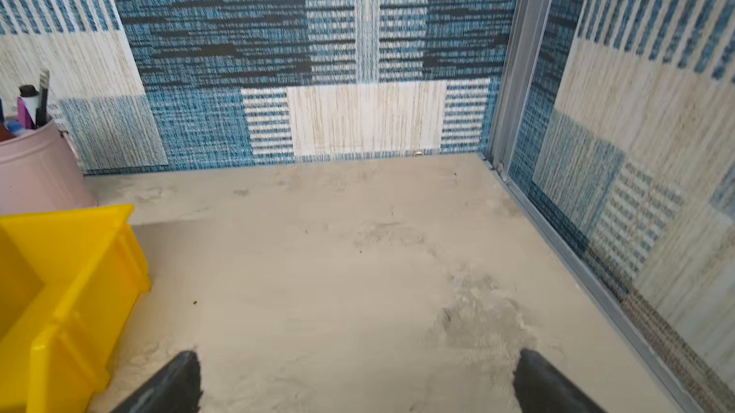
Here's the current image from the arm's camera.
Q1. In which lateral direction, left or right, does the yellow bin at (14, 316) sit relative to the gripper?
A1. Left.

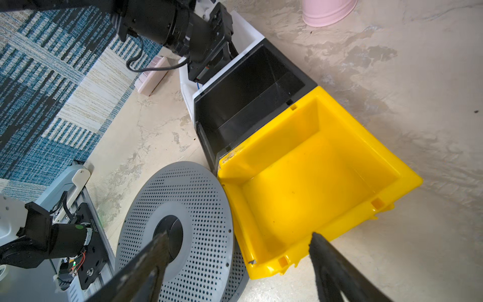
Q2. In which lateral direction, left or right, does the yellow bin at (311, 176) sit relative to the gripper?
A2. Right.

